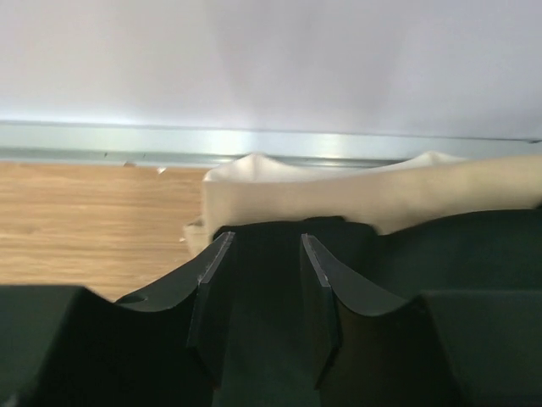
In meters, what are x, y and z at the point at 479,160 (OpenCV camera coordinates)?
(0.139, -0.029, 0.221)

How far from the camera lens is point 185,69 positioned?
18.9 cm

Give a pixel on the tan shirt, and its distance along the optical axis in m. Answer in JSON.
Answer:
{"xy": [339, 191], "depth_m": 0.218}

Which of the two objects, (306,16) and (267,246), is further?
(267,246)

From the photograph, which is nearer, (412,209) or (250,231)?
(250,231)

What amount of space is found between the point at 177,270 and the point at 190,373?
3.4 cm

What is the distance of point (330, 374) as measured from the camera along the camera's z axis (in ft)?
0.258

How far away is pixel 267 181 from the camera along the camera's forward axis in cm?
25.2

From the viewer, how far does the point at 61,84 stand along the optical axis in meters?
0.206

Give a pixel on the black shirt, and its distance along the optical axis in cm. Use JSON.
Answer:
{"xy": [457, 246], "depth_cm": 17.9}

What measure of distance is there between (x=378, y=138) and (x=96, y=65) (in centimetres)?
21.5

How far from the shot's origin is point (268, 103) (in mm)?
229

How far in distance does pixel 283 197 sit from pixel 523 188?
153mm

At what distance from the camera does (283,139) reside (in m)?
0.279

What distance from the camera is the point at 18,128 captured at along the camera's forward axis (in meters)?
0.255

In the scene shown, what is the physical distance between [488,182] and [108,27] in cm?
23.7

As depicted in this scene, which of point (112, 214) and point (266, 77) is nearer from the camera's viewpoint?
point (266, 77)

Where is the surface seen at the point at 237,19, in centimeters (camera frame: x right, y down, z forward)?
(-1.6, -8.4, 15.1)

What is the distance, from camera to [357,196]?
8.52 inches
